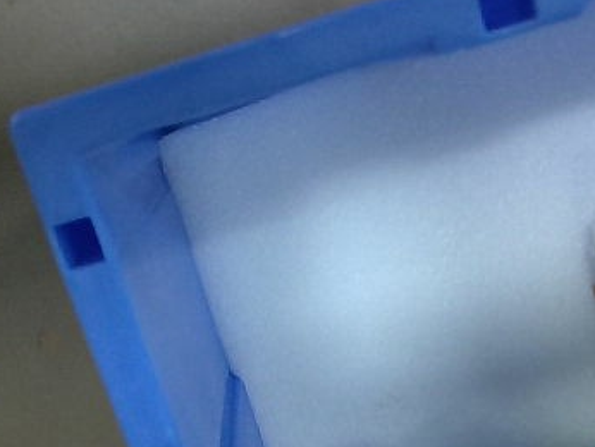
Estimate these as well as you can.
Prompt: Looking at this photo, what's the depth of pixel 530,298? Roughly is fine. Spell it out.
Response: twenty-nine centimetres

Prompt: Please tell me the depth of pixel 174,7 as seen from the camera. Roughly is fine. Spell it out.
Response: twenty-nine centimetres

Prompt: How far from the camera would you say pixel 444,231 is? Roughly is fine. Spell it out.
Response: twenty-nine centimetres

